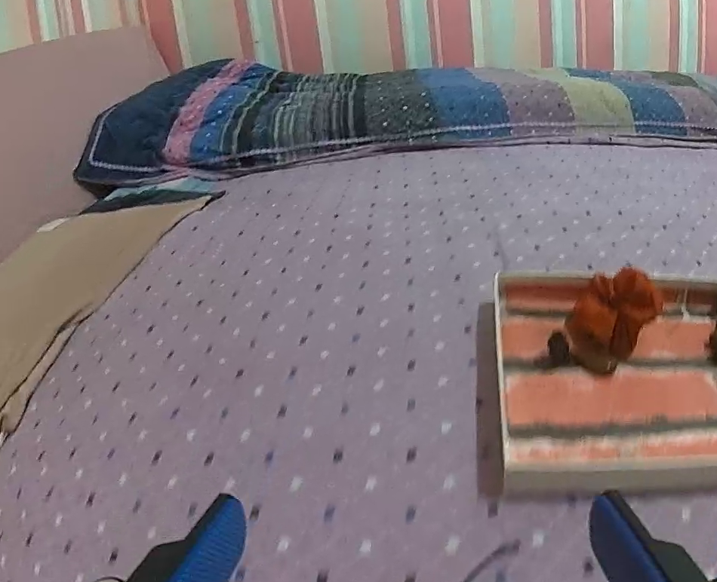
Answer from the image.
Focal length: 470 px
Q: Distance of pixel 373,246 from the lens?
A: 24.7 inches.
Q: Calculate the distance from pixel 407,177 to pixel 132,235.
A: 20.8 inches.
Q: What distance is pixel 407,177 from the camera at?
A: 34.4 inches.
